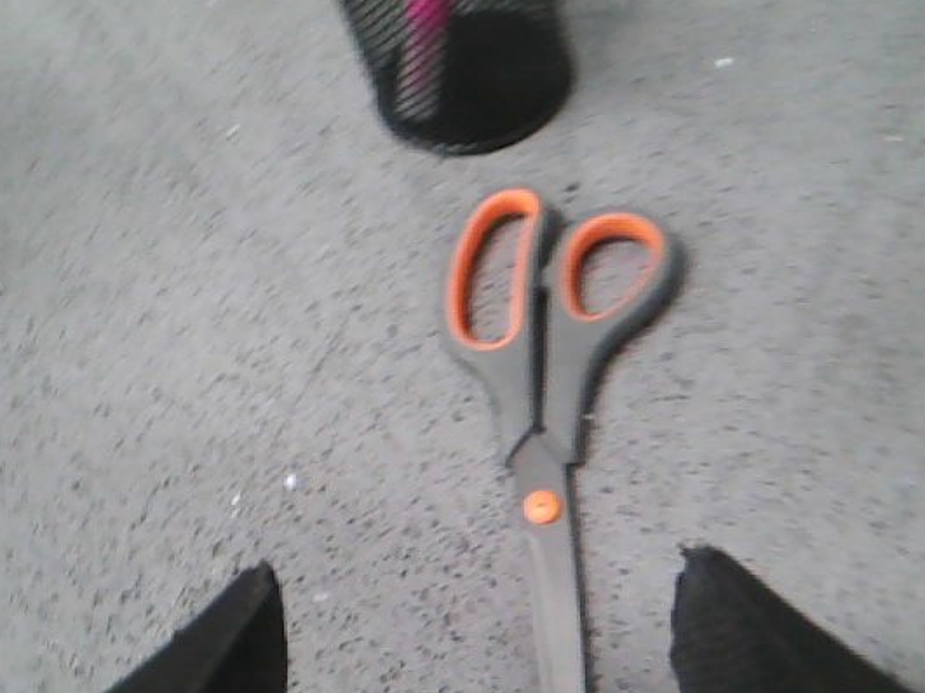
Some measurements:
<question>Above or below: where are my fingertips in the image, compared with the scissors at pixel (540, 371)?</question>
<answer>below</answer>
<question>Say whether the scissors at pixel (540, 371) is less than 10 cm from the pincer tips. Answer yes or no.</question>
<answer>no</answer>
